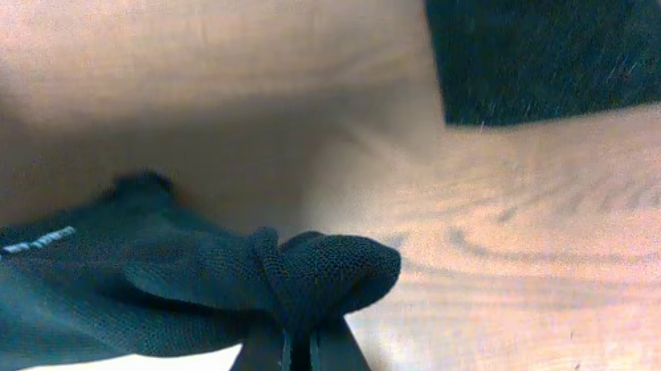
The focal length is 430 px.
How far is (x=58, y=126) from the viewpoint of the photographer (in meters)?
0.516

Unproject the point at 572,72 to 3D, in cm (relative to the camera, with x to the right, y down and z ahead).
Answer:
(24.7, -11.6, 44.9)

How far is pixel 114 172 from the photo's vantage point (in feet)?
1.657

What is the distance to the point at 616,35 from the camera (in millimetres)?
447

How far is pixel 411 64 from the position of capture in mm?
513

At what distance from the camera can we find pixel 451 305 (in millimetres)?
473

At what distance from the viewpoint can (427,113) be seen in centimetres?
50.4

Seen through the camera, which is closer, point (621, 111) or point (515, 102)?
point (515, 102)

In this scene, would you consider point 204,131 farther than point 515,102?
Yes

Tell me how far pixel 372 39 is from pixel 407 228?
23.0 cm

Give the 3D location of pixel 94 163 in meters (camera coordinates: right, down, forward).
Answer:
(-0.290, -0.027, 0.507)

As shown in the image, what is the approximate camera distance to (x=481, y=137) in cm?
49.8

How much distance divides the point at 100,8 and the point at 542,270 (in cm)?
62.5

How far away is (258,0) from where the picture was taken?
20.96 inches

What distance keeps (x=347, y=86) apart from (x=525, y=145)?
21.1 centimetres

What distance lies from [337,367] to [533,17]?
0.485m

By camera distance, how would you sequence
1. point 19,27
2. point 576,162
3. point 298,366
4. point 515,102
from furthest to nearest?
point 19,27, point 576,162, point 515,102, point 298,366

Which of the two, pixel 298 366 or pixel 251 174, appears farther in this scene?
pixel 251 174

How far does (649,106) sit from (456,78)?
0.224m

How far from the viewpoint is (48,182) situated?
0.506 m

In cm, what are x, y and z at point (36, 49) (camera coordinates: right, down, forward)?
(-38.9, -17.9, 53.2)

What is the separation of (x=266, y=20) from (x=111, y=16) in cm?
20.8

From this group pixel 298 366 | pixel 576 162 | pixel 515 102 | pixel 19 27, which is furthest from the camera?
pixel 19 27
